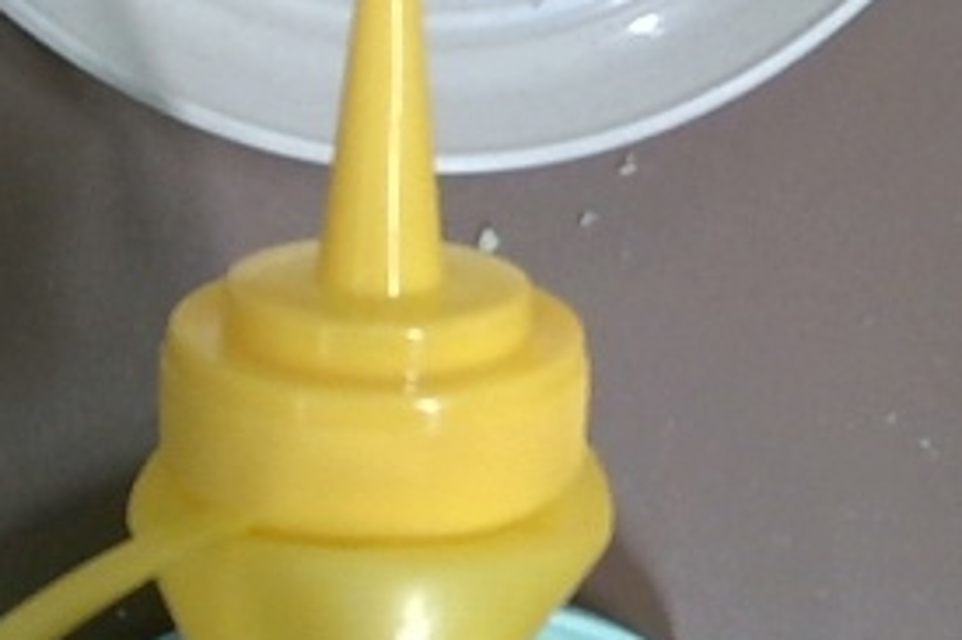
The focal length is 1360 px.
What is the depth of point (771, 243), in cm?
27.6
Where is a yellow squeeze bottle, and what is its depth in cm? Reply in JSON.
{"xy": [372, 389], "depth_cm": 10.8}
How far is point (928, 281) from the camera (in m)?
0.294
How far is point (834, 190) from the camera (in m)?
0.275
